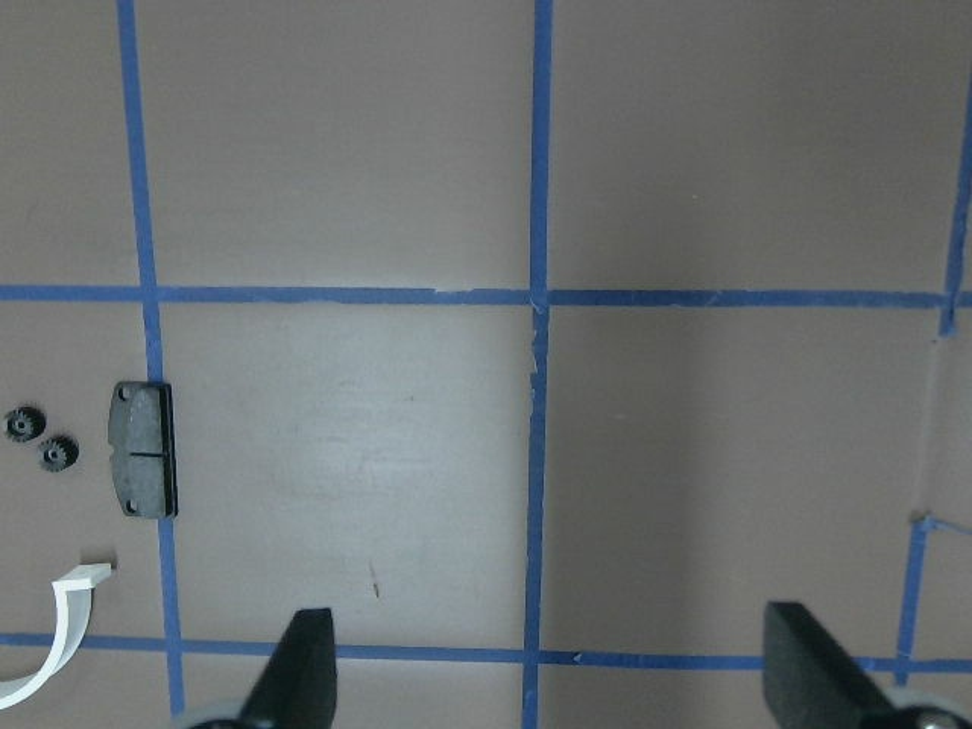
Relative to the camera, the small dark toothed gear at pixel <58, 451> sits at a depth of 44.6cm.
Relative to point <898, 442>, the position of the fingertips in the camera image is lower.
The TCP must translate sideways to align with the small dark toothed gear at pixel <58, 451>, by 28.9cm to the left.
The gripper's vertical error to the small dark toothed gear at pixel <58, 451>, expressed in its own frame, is 2.8cm down.
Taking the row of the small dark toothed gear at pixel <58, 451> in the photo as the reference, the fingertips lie below it.
